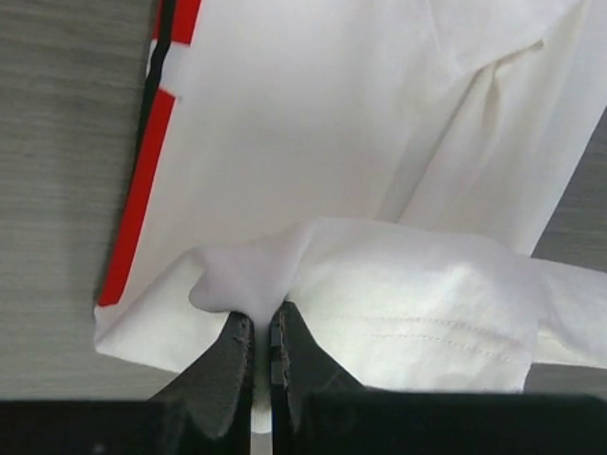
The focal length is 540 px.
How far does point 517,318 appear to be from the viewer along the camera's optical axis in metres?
0.18

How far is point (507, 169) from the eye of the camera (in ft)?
1.00

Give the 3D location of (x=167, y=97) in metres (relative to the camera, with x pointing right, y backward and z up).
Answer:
(-0.056, -0.221, 0.053)

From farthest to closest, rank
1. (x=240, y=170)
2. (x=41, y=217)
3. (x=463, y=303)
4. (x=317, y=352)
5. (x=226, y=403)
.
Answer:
1. (x=240, y=170)
2. (x=41, y=217)
3. (x=463, y=303)
4. (x=317, y=352)
5. (x=226, y=403)

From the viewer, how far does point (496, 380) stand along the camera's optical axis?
0.610 ft

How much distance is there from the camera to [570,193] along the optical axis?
0.33 meters

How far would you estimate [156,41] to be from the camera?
0.21 metres

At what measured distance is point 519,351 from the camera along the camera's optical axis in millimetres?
185

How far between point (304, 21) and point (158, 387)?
0.649ft

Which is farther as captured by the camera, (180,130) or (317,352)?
(180,130)

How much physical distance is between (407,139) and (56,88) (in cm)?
16.4

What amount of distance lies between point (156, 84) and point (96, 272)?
91mm

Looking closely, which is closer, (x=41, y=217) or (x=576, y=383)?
(x=41, y=217)

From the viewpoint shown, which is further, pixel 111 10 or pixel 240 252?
pixel 111 10

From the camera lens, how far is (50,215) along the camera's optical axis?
0.23 metres

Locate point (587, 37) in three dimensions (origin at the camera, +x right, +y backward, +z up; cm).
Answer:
(14.5, -28.2, 9.7)

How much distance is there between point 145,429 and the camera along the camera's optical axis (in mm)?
32

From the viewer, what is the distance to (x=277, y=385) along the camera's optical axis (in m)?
0.09

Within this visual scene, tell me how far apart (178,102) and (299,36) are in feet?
0.19

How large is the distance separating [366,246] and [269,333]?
6.0 centimetres

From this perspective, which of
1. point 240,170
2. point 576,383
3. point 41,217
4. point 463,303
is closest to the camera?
point 463,303

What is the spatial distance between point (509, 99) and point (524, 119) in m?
0.02

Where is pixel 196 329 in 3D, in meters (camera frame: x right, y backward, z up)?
(-0.036, -0.178, -0.034)
